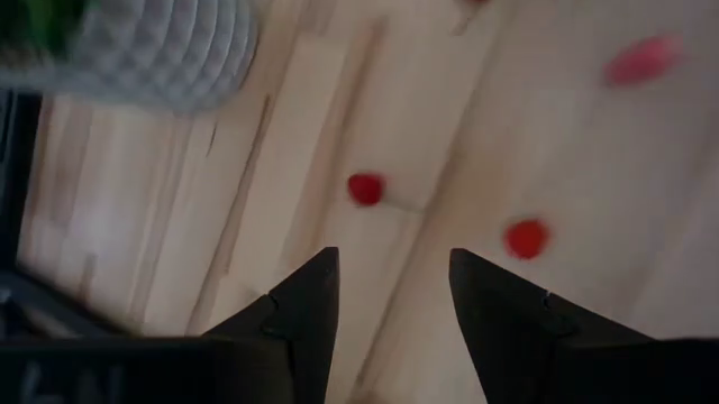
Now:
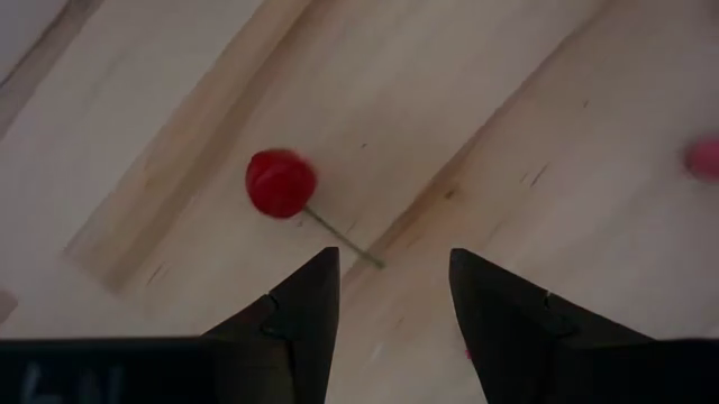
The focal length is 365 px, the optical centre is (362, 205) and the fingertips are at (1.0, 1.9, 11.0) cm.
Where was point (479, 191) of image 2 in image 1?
[476, 153]
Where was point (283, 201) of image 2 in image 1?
[367, 196]
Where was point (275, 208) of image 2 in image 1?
[365, 202]
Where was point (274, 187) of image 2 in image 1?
[361, 190]
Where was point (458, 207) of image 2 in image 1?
[468, 166]
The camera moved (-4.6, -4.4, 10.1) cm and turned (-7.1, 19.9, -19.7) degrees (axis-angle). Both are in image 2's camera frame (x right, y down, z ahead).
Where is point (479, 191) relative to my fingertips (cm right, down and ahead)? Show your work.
Match in image 1: (476, 153)
Lens distortion: small
With the camera's turn undone = (476, 153) rotated by (7.1, -19.9, 19.7) degrees = (367, 130)
Disparity in x = 367 - 479 = -112 px
Pixels from centre = 367 - 362 = 5 px
Depth = (focal length · move right - pixels from centre · move ahead) / disparity = (365 · (-4.6) - 5 · 10.1) / (-112) = (-1679 - 50.5) / (-112) = -1729.5 / (-112) = 15.4 cm
Right of the camera = (x - centre x) · depth / focal length = (479 - 362) · 15.4 / 365 = 4.9 cm
Down from the camera = (y - centre y) · depth / focal length = (191 - 205) · 15.4 / 365 = -0.6 cm
Offset = (right, down, depth) - fingertips = (4.9, -0.6, 15.4) - (1.0, 1.9, 11.0) = (3.9, -2.5, 4.4) cm
If I closed now, would that point be between the fingertips? no
